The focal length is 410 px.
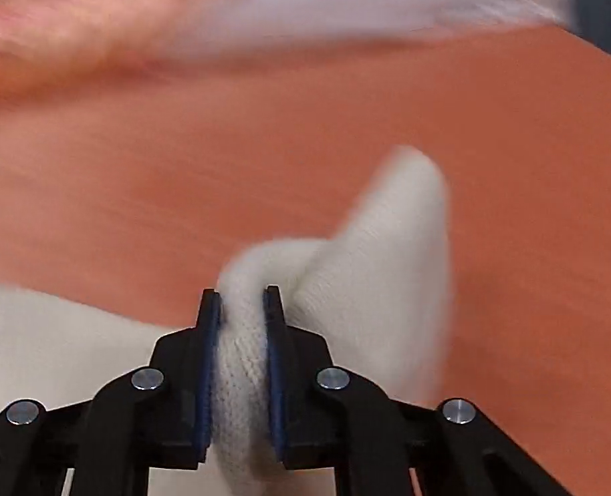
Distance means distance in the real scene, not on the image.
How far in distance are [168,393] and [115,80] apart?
1.966 feet

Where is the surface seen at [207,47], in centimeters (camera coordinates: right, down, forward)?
(-13.4, -28.5, 51.9)

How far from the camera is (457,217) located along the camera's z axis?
30.7 cm

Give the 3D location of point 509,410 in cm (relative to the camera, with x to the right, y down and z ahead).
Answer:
(11.8, 9.4, 19.9)

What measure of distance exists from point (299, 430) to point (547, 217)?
0.306 m

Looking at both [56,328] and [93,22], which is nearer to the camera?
[56,328]

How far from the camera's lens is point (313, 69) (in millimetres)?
516

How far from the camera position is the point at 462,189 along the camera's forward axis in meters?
0.329

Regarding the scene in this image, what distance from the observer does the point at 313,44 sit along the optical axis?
0.547m

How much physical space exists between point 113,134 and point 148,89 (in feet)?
0.413

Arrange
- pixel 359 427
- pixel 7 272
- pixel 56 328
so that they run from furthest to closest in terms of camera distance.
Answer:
pixel 7 272, pixel 56 328, pixel 359 427

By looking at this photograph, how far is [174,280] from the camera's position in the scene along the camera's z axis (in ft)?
0.921

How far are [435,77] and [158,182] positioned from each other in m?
0.371

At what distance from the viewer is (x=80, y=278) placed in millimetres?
282

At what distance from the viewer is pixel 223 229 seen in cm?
31.4

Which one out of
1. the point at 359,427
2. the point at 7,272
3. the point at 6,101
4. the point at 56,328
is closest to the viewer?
the point at 359,427

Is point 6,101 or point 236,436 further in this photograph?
point 6,101

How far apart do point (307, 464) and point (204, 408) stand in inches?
0.92

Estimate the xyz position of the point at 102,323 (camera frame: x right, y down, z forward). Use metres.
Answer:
(-0.126, 0.051, 0.233)

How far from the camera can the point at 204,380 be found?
0.084m

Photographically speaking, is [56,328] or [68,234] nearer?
[56,328]

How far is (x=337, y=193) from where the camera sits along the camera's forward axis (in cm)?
33.7

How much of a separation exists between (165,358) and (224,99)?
1.444ft
